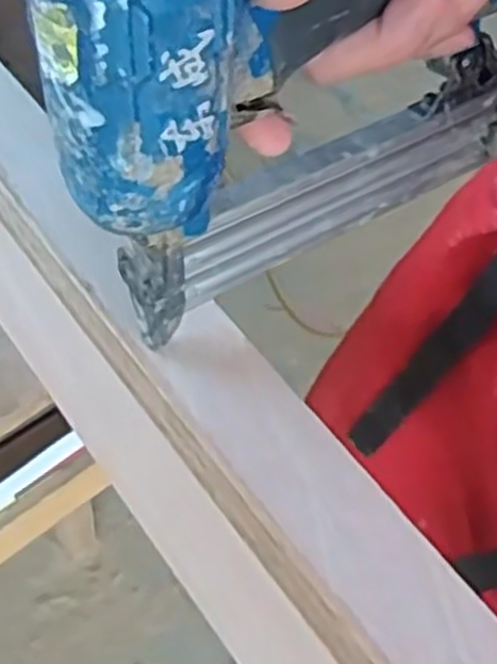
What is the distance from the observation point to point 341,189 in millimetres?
344

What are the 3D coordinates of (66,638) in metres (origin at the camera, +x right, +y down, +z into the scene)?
(-0.239, 0.391, 1.156)

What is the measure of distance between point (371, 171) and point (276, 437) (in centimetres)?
11.4

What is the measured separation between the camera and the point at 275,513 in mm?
313

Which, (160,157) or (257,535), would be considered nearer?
(160,157)

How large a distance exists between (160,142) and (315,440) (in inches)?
5.31

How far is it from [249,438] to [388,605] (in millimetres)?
70

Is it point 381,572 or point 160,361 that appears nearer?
point 381,572

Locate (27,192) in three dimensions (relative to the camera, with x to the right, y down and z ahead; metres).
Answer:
(-0.098, -0.061, 0.364)

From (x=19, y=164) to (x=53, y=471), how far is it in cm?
33.1

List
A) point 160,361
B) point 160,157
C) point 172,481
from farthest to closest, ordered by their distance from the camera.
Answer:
1. point 172,481
2. point 160,361
3. point 160,157

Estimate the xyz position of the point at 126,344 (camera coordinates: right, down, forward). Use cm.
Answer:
(-4.9, 0.5, 34.0)

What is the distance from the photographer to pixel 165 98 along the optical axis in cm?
23.2

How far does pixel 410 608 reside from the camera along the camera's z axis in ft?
0.99

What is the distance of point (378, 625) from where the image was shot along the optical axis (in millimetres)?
300

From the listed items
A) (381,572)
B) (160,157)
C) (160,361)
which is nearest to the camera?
(160,157)

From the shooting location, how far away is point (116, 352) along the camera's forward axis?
1.122ft

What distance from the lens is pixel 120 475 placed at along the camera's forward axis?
430mm

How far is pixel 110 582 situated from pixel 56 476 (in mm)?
588

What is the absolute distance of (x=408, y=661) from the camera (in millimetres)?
296

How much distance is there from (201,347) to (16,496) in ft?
1.15

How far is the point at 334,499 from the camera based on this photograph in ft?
1.03
